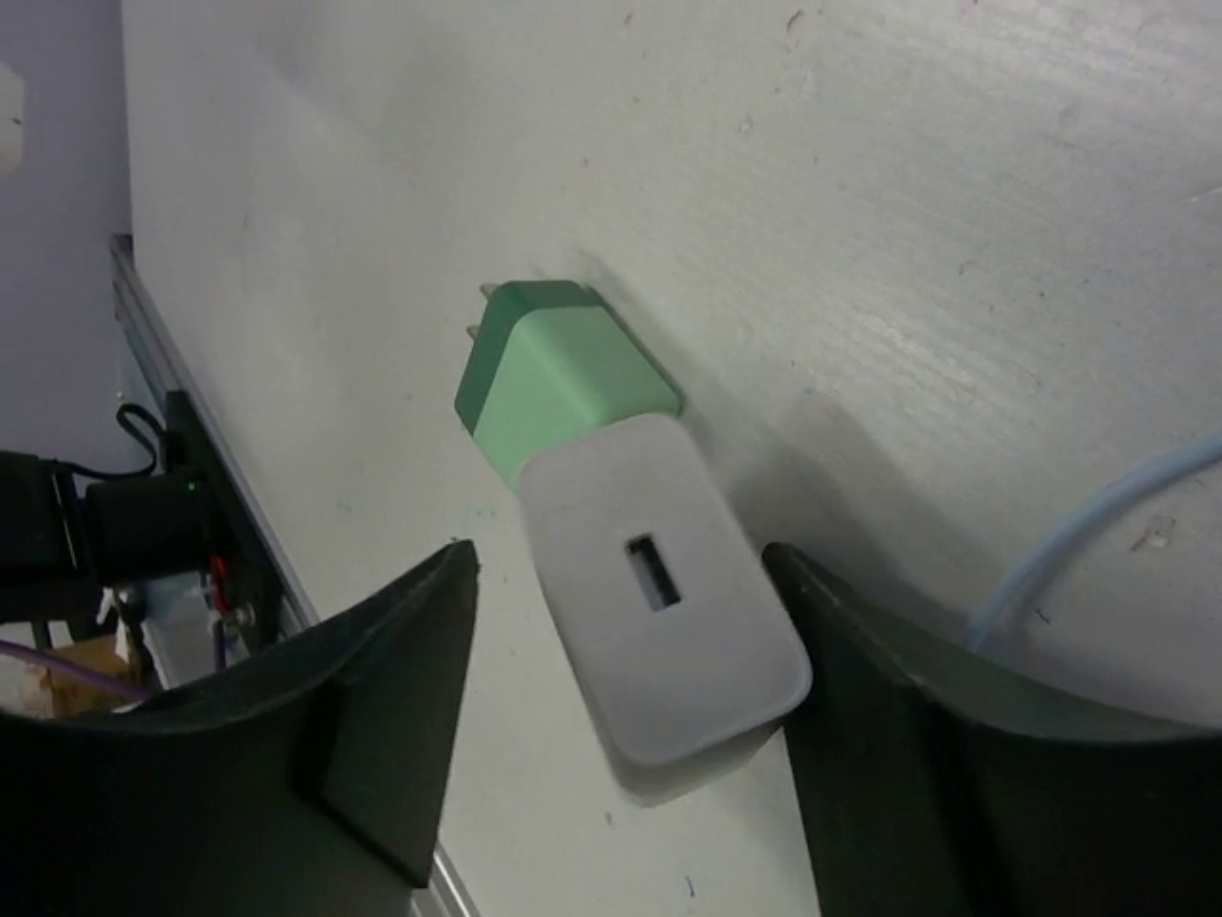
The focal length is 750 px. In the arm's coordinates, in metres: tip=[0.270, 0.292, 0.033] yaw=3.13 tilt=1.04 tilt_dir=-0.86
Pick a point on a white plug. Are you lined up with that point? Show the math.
White plug: pixel (684, 650)
Going straight down, the gripper lands at: (705, 538)
Offset right in the picture ≈ 0.036 m, after correcting for the viewing angle (in raw pixels, the point is left of the landing spot)
Offset up in the picture ≈ -0.002 m
Picture right, in the arm's axes = (cos(yaw), sin(yaw)) = (cos(3.13), sin(3.13)) = (-1.000, 0.012)
Picture up, in the arm's axes = (-sin(yaw), cos(yaw)) = (-0.012, -1.000)
Move = offset right × picture right + offset up × picture up = 0.036 × (-1.000, 0.012) + (-0.002) × (-0.012, -1.000) = (-0.036, 0.002) m
Target = tip + move = (0.270, 0.292) + (-0.036, 0.002) = (0.234, 0.294) m
Length of the move = √((-0.036)² + 0.002²) = 0.036 m
Lined up (within 0.02 m)? 0.036 ≥ 0.02, so no
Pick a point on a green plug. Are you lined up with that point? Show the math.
Green plug: pixel (554, 373)
Going straight down, the gripper lands at: (705, 538)
Offset right in the picture ≈ -0.017 m
Offset up in the picture ≈ 0.037 m
Picture right, in the arm's axes = (cos(yaw), sin(yaw)) = (cos(3.13), sin(3.13)) = (-1.000, 0.012)
Picture up, in the arm's axes = (-sin(yaw), cos(yaw)) = (-0.012, -1.000)
Move = offset right × picture right + offset up × picture up = -0.017 × (-1.000, 0.012) + 0.037 × (-0.012, -1.000) = (0.017, -0.037) m
Target = tip + move = (0.270, 0.292) + (0.017, -0.037) = (0.287, 0.255) m
Length of the move = √(0.017² + (-0.037)²) = 0.041 m
Lined up (within 0.02 m)? 0.041 ≥ 0.02, so no
